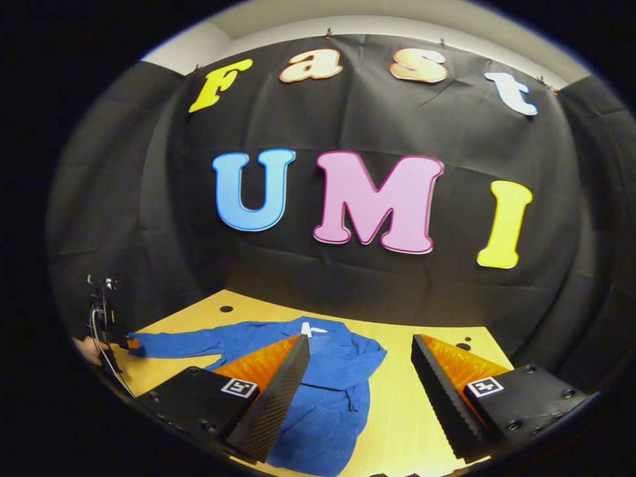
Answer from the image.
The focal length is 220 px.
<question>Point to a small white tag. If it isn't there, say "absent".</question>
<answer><309, 330></answer>
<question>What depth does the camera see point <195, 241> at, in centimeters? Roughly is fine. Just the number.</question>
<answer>83</answer>
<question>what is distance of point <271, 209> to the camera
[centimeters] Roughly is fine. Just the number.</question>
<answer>69</answer>
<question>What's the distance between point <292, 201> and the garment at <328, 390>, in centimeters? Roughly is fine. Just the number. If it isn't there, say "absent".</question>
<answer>60</answer>
